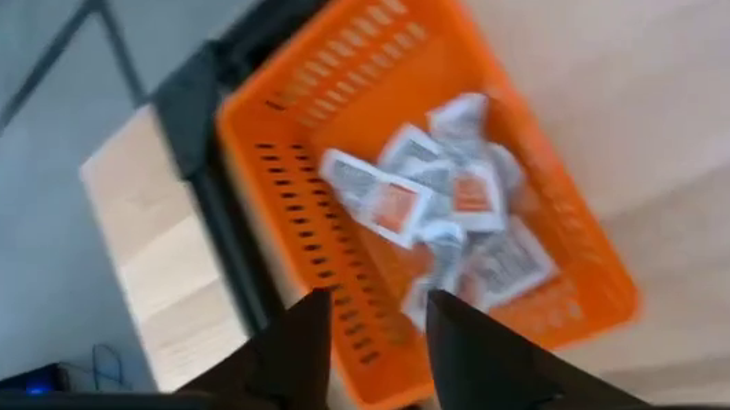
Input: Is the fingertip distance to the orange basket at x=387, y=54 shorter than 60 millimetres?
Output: no
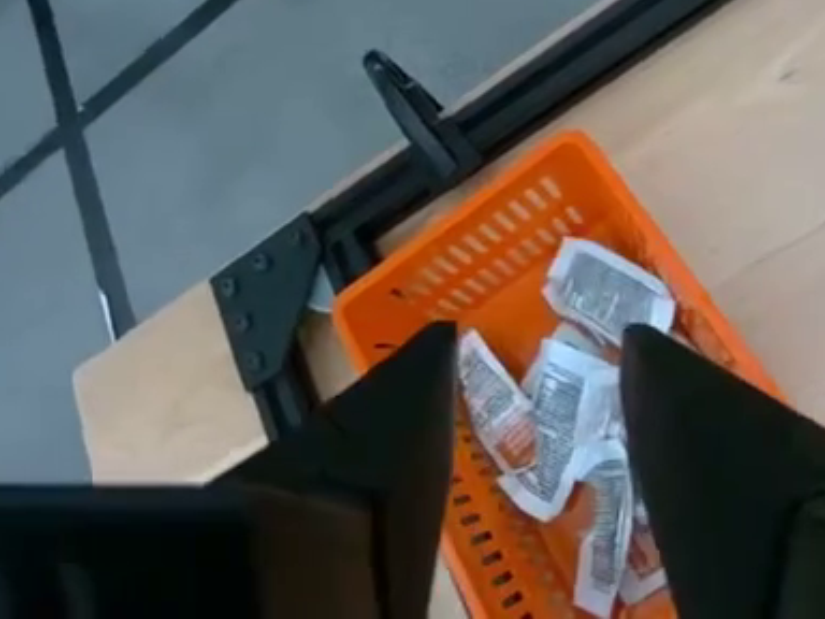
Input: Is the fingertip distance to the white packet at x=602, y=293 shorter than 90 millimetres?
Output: no
